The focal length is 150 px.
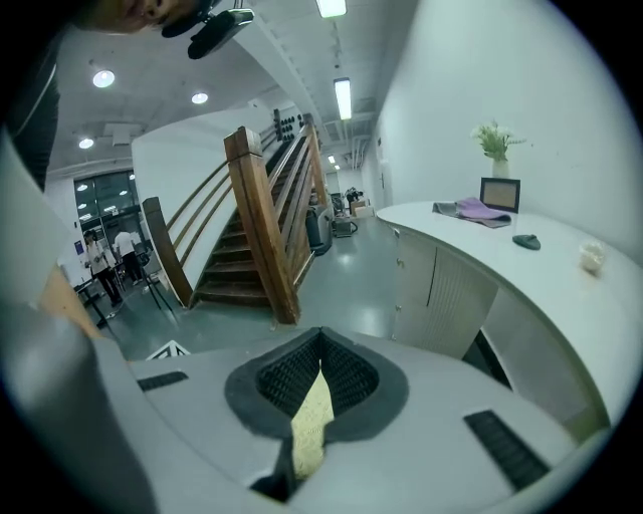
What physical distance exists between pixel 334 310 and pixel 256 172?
107.1 centimetres

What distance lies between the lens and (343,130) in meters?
2.883

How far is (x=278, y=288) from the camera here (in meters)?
0.954

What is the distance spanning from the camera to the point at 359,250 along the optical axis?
2148 mm

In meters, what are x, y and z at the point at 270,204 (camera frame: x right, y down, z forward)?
(-0.307, -0.297, 0.857)

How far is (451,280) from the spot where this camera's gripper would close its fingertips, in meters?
0.434

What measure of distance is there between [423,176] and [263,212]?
4.794 ft

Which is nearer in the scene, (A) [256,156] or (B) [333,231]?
(A) [256,156]

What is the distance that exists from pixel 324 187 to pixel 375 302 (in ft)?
6.860

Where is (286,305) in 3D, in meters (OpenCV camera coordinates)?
(-0.243, 0.355, 0.998)

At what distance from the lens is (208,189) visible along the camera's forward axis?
172.1 centimetres

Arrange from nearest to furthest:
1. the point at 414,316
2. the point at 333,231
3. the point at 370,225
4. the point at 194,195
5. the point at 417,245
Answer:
the point at 417,245, the point at 414,316, the point at 194,195, the point at 333,231, the point at 370,225

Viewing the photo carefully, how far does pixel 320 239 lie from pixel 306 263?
47.8 centimetres

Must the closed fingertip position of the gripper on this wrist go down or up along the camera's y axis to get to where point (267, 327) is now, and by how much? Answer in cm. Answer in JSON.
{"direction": "down", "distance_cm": 51.4}

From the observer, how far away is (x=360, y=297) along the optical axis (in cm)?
122.4

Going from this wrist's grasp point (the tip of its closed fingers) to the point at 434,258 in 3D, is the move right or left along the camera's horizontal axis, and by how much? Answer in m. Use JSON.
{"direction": "right", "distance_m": 0.315}

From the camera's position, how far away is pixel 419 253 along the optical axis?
40.7cm

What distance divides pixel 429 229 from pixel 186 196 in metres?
2.303

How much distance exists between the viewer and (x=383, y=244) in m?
2.203

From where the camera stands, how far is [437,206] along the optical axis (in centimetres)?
38.7

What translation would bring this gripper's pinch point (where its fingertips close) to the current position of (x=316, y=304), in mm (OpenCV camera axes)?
(-38, 374, 1135)

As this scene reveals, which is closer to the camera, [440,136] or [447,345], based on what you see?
[447,345]

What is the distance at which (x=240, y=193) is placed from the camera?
746mm

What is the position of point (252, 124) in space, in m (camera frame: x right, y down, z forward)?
(-1.535, -2.852, 2.582)

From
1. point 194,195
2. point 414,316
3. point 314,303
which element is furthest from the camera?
point 194,195

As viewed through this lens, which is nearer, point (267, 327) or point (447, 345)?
point (447, 345)

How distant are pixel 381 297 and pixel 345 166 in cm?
420.2
